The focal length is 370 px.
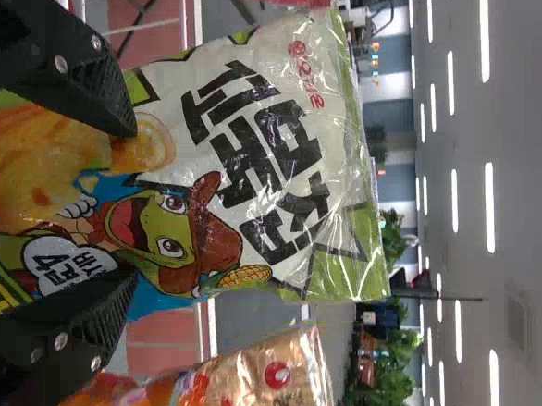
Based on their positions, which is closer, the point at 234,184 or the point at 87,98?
the point at 87,98

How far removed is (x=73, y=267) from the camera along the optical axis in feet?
0.532

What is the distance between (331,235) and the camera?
168 mm

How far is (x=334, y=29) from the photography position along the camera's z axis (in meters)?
0.187

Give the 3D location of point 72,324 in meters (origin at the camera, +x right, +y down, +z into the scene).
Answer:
(-0.061, 0.038, 0.112)

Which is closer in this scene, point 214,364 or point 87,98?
point 87,98

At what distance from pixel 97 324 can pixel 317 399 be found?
4.56 inches

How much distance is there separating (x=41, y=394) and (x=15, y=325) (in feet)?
0.074

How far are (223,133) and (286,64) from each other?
0.049 meters

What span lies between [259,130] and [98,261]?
0.302ft

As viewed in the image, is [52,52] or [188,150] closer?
[52,52]

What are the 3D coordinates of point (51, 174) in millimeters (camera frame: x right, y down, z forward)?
(-98, -13, 162)

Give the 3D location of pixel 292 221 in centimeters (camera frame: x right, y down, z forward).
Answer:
(1.0, 0.8, 16.3)

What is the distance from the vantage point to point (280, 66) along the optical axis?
0.574 ft

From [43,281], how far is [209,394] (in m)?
0.094

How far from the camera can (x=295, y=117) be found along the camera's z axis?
0.553 ft

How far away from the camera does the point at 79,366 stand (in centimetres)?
11.5

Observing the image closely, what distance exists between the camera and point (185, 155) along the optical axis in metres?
0.158

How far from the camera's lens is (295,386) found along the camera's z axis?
0.180 meters

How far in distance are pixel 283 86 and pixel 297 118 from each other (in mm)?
18

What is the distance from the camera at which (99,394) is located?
0.615 ft
